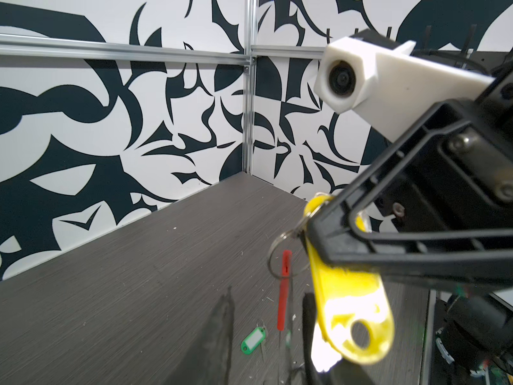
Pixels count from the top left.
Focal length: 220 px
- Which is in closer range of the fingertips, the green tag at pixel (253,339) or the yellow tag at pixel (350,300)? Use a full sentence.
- Comparing the green tag at pixel (253,339) with the yellow tag at pixel (350,300), the fingertips are nearer to the yellow tag.
